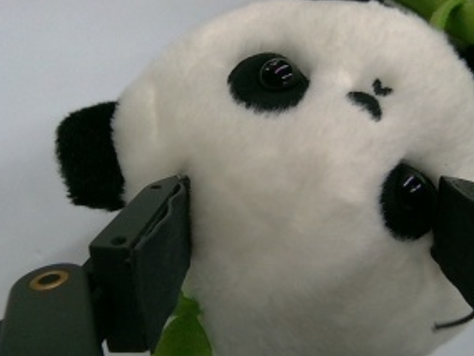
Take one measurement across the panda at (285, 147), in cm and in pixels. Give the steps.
Real span ≈ 11.6 cm
Opposite edges: (184, 37), (455, 333)
Span in pixels = √((455 − 184)² + (333 − 37)²) = 401 px
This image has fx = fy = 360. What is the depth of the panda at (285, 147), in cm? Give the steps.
Distance = focal length × real span ÷ span in pixels = 360 × 11.6 ÷ 401 = 10.4 cm
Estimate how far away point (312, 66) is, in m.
0.109
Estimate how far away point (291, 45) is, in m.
0.111
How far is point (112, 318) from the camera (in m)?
0.064
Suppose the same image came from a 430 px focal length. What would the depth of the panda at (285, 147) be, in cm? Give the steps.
Distance = focal length × real span ÷ span in pixels = 430 × 11.6 ÷ 401 = 12.4 cm
